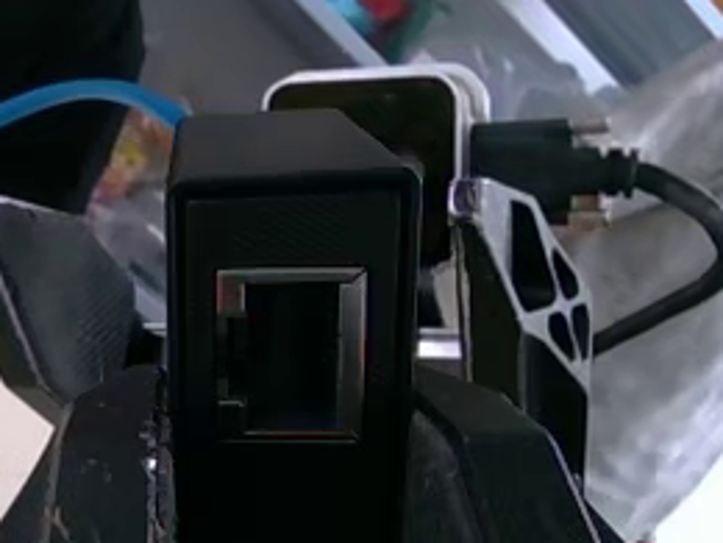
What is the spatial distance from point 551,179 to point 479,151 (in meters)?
0.015

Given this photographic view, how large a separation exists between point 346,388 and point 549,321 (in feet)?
0.243

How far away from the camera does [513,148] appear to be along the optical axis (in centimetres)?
18.5

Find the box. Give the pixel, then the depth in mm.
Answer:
(293, 485), 92 mm

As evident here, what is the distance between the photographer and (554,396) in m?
0.156

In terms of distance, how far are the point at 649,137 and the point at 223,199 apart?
43.04 inches

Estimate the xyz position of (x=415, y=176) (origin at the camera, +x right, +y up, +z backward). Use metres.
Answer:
(0.004, 0.008, -0.092)

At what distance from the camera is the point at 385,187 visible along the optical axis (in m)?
0.090

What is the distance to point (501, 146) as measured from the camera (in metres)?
0.184

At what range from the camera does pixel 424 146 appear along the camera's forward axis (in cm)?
17.7

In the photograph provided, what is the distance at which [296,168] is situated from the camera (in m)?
0.091

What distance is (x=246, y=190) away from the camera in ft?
0.290

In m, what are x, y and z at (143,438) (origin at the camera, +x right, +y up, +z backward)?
(-0.016, -0.012, -0.079)

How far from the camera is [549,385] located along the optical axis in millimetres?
154
